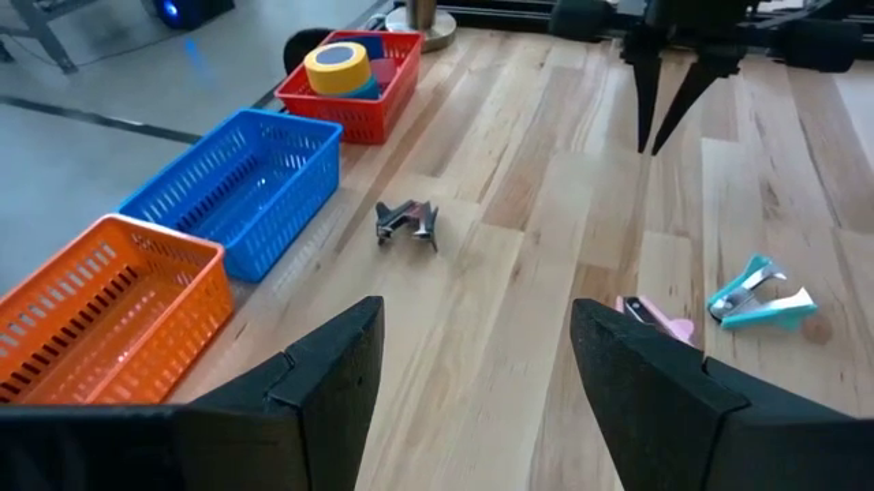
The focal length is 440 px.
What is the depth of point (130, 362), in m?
0.24
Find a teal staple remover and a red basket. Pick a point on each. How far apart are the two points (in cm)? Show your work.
Teal staple remover: at (735, 307), depth: about 28.7 cm
Red basket: at (365, 116), depth: about 42.4 cm
Difference in the image plane: about 31.2 cm
Depth difference = 42.4 - 28.7 = 13.7 cm
Total distance = sqrt(difference in the image plane^2 + depth difference^2) = sqrt(31.2^2 + 13.7^2) = 34.1 cm
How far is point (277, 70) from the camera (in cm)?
249.9
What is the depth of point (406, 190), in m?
0.40
